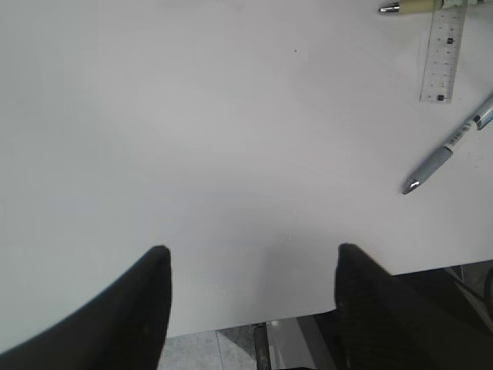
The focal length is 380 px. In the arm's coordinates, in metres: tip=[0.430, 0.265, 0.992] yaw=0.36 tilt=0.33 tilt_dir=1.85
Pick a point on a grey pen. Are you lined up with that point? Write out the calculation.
Grey pen: at (483, 116)
Where the gripper would land: (243, 198)
Offset right in the picture ≈ 0.216 m
Offset up in the picture ≈ 0.077 m
Picture right, in the arm's axes = (cos(yaw), sin(yaw)) = (cos(0.36), sin(0.36)) = (0.936, 0.352)
Picture up, in the arm's axes = (-sin(yaw), cos(yaw)) = (-0.352, 0.936)
Move = offset right · picture right + offset up · picture up = 0.216 · (0.936, 0.352) + 0.077 · (-0.352, 0.936) = (0.175, 0.148) m
Goal = tip + move = (0.430, 0.265) + (0.175, 0.148) = (0.605, 0.413) m
Distance to move = √(0.175² + 0.148²) = 0.229 m
Lined up (within 0.02 m)? 0.229 ≥ 0.02, so no
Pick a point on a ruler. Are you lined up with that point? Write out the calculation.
Ruler: at (447, 23)
Where the gripper would land: (243, 198)
Offset right in the picture ≈ 0.184 m
Offset up in the picture ≈ 0.160 m
Picture right, in the arm's axes = (cos(yaw), sin(yaw)) = (cos(0.36), sin(0.36)) = (0.936, 0.352)
Picture up, in the arm's axes = (-sin(yaw), cos(yaw)) = (-0.352, 0.936)
Move = offset right · picture right + offset up · picture up = 0.184 · (0.936, 0.352) + 0.160 · (-0.352, 0.936) = (0.116, 0.215) m
Goal = tip + move = (0.430, 0.265) + (0.116, 0.215) = (0.546, 0.480) m
Distance to move = √(0.116² + 0.215²) = 0.244 m
Lined up (within 0.02 m)? 0.244 ≥ 0.02, so no
